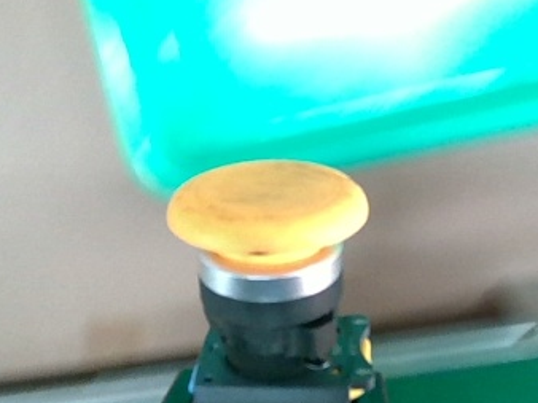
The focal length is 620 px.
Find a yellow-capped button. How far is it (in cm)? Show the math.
Location: (265, 217)
Edges: (167, 217), (366, 217)
Apparent size = 366 - 167 = 199 px
Real size ~ 4.1 cm
Distance = focal length * real size / apparent size = 620 * 4.1 / 199 = 12.8 cm
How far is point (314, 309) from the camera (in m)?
0.124
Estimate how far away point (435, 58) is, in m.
0.270
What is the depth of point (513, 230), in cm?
27.8
